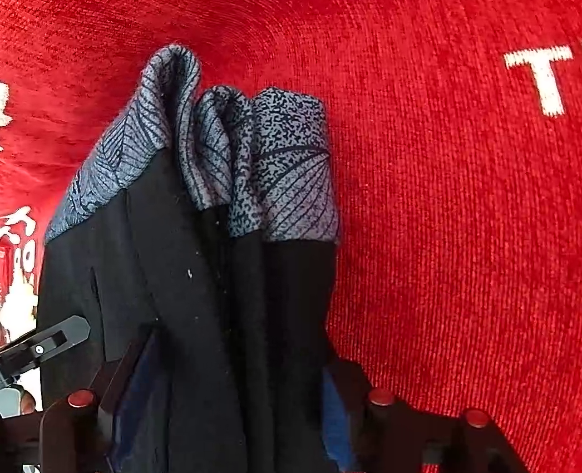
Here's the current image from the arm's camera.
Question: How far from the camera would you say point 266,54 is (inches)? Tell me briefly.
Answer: From the lens, point 266,54 is about 6.0 in away.

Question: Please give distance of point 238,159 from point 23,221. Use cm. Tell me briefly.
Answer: Measured in 3D, the distance from point 238,159 to point 23,221 is 67.0 cm.

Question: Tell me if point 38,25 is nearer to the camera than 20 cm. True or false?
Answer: true

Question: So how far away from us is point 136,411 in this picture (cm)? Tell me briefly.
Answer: Looking through the camera, point 136,411 is about 7.6 cm away.

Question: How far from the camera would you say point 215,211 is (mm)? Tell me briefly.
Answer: Relative to the camera, point 215,211 sits at a depth of 98 mm.

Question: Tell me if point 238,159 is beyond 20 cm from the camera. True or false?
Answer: false

